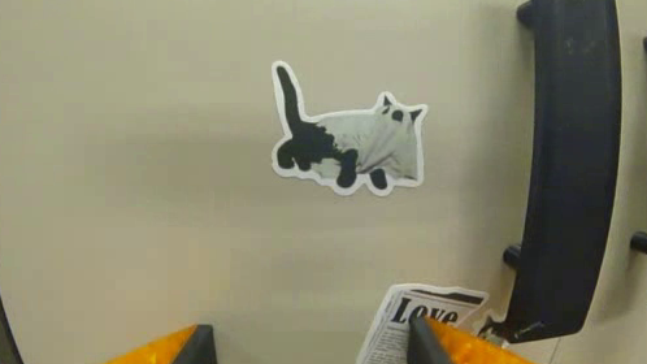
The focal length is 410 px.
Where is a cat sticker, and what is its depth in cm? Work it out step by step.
Pixel: (344, 148)
Endpoints: (279, 119), (423, 160)
Apparent size = sqrt((423 - 279)^2 + (160 - 119)^2) = 150 px
Real size: about 5.6 cm
Distance = focal length * real size / apparent size = 410 * 5.6 / 150 = 15.3 cm
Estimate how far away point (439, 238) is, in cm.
15.1
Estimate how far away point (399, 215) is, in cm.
15.1
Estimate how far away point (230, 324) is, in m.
0.15
